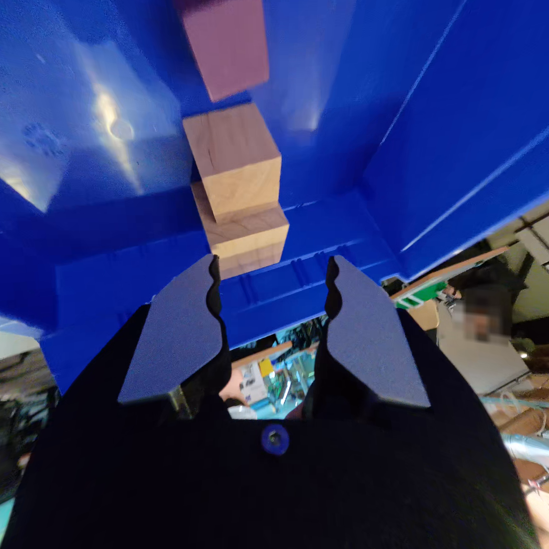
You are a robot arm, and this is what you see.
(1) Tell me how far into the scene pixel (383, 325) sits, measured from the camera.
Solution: ~8.2 cm.
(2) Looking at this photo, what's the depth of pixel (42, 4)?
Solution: ~7.5 cm.
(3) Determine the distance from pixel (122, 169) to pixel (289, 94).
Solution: ~10.0 cm.
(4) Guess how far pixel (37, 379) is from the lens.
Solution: ~242.3 cm.
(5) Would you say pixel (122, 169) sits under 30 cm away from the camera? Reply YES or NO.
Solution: YES.
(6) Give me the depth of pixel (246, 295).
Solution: ~19.1 cm.
